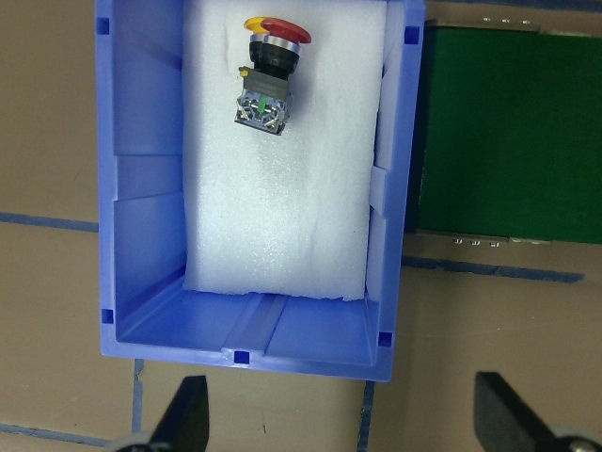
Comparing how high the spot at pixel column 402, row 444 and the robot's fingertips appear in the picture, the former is lower.
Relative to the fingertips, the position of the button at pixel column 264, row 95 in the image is higher.
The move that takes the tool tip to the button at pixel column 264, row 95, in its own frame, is 4.2 cm left, 13.6 cm up and 17.8 cm forward.
